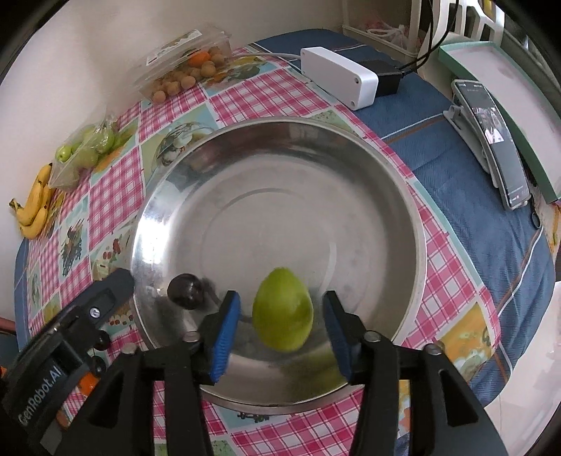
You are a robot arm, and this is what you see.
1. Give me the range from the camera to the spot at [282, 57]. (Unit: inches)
10.4in
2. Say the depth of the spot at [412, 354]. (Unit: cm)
6.6cm
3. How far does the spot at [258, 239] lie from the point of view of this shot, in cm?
17.4cm
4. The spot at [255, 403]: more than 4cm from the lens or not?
Yes
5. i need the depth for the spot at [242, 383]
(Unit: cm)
12.5cm
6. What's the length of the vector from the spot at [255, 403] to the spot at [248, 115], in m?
0.279m
